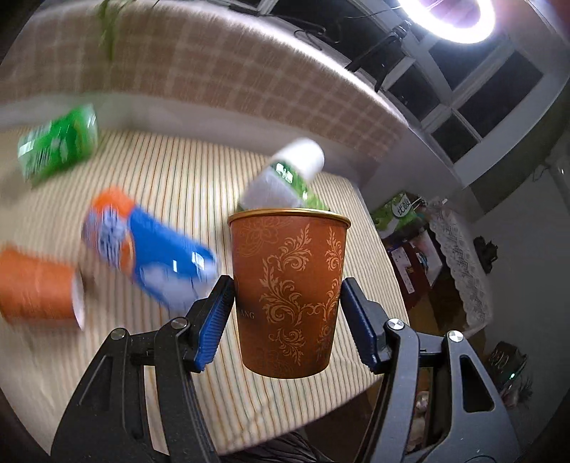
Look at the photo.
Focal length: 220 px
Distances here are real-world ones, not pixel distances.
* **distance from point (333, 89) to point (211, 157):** 225 mm
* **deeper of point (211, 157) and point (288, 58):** point (211, 157)
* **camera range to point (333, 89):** 307 mm
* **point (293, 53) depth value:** 235 mm
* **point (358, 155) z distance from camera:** 485 mm
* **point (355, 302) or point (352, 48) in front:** point (355, 302)
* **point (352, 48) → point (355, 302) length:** 1331 mm
